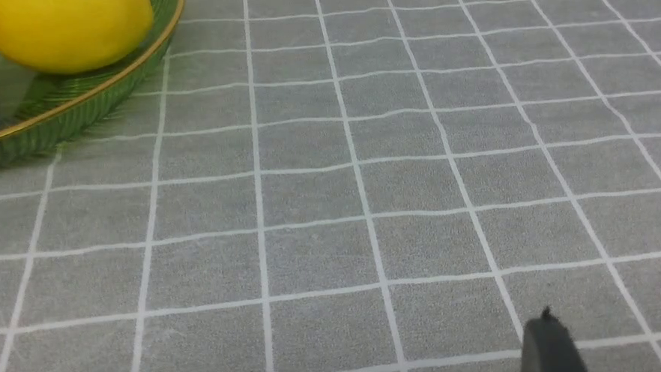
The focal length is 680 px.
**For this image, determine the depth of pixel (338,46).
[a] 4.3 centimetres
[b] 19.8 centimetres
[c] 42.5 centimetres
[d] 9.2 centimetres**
[c] 42.5 centimetres

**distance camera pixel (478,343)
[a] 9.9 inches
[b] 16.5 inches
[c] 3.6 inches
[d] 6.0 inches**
[a] 9.9 inches

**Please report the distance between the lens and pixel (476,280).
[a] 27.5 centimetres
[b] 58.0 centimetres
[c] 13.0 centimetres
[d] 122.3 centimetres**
[a] 27.5 centimetres

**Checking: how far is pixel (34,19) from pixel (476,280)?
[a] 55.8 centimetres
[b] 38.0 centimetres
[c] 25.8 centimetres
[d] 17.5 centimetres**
[c] 25.8 centimetres

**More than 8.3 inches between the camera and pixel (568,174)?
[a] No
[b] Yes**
[b] Yes

